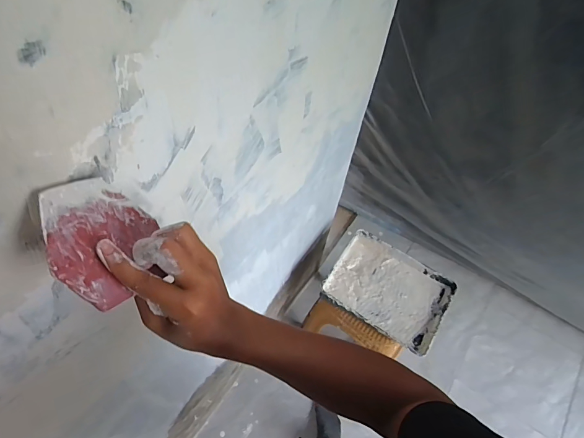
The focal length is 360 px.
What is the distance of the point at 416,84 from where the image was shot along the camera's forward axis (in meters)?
1.017

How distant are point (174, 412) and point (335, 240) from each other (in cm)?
115.9

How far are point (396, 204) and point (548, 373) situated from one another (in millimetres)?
898

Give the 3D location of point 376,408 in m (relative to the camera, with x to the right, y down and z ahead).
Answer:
(0.088, 0.202, 0.379)

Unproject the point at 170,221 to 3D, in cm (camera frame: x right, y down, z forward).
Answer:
(-15.4, 0.4, 43.8)

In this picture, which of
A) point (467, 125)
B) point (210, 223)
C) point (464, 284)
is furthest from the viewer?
point (464, 284)

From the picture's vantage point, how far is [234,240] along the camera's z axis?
0.644 m

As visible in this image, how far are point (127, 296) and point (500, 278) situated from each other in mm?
1611

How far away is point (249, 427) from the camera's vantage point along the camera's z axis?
51.02 inches

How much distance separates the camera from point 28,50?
0.715 ft

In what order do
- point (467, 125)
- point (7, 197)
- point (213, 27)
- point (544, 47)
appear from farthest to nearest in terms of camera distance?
1. point (467, 125)
2. point (544, 47)
3. point (213, 27)
4. point (7, 197)

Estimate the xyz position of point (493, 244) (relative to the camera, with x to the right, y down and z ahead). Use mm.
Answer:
(723, 97, 1377)

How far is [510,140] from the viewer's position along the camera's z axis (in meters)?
0.967

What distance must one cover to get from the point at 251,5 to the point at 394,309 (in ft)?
3.190

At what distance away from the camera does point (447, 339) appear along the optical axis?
1.515 meters

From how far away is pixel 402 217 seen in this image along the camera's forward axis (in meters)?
1.622

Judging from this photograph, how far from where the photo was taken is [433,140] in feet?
3.733

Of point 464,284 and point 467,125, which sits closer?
point 467,125

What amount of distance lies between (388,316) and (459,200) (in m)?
0.476

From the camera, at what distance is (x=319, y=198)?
1.010 metres

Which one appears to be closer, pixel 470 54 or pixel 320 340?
pixel 320 340

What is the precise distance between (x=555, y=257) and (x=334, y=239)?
2.897ft
